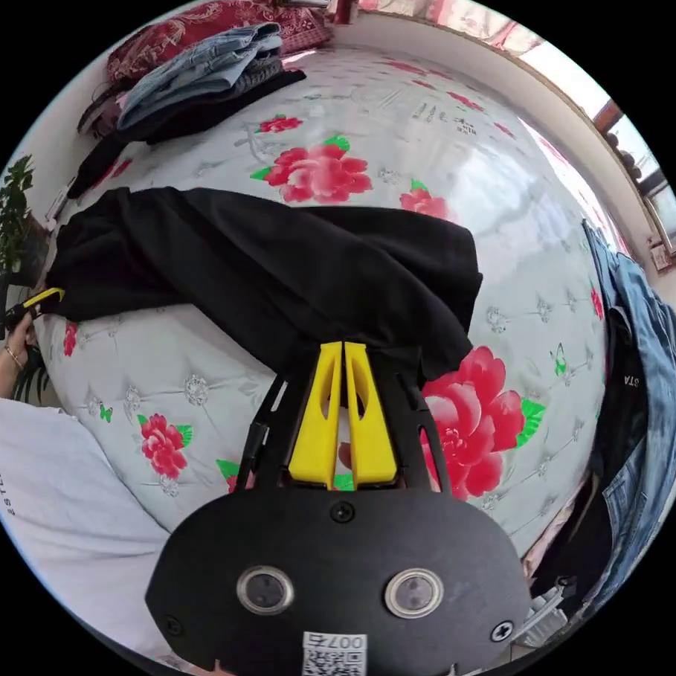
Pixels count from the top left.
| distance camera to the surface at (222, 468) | 17.6 cm |
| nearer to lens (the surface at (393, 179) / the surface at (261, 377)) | the surface at (261, 377) |
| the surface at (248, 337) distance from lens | 19.0 cm |
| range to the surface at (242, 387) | 19.0 cm |
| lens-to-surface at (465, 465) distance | 18.0 cm |
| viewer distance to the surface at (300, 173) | 23.3 cm |
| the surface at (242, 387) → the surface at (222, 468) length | 9.5 cm |
